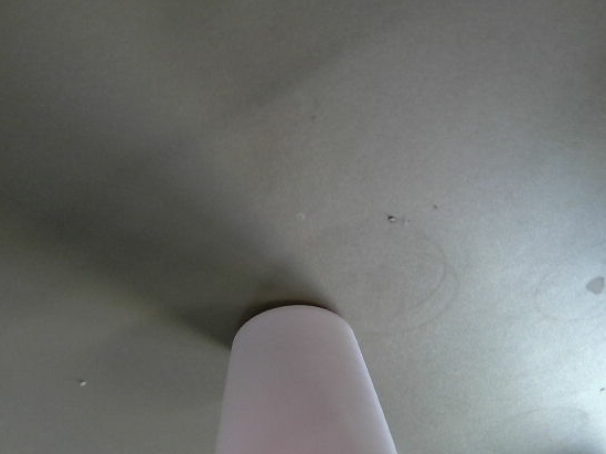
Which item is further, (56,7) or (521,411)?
(521,411)

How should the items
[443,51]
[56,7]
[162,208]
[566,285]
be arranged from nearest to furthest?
[56,7] < [443,51] < [162,208] < [566,285]

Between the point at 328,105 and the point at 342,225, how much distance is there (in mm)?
53

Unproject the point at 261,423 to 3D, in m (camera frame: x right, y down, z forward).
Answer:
(-0.014, 0.067, 0.174)

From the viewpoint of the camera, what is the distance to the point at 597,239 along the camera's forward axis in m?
0.218

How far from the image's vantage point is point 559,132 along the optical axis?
17.8cm

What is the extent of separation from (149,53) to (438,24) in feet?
0.272

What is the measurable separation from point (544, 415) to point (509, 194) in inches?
7.99

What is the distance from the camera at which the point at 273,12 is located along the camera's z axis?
0.140m

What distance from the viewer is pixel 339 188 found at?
0.185 meters

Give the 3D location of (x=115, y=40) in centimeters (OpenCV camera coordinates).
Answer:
(-5.2, -5.2, 14.0)

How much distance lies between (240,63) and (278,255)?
0.270ft

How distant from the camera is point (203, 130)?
0.163m

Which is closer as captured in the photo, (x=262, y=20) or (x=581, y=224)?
(x=262, y=20)

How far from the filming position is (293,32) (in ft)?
0.474

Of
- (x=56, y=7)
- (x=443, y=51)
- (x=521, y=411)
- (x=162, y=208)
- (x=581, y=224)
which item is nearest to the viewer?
(x=56, y=7)

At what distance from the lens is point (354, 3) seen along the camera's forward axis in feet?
0.463

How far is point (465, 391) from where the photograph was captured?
0.297 meters

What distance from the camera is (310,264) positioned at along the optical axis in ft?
0.691

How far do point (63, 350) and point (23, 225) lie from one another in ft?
0.258

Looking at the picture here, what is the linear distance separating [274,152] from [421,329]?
0.418ft

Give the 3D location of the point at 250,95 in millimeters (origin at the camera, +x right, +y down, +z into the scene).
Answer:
(-16, -40, 156)
